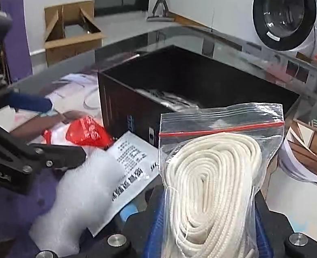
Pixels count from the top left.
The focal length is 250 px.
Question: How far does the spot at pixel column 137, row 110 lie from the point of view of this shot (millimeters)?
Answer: About 226 mm.

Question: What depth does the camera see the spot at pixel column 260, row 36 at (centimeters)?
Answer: About 133.7 cm.

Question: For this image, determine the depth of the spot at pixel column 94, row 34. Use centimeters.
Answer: About 124.1 cm.

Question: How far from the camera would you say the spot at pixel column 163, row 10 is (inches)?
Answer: About 91.1 in.

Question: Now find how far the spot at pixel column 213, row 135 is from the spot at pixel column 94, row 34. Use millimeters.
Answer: About 1273 mm.

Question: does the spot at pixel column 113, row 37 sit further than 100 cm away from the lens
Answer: Yes.

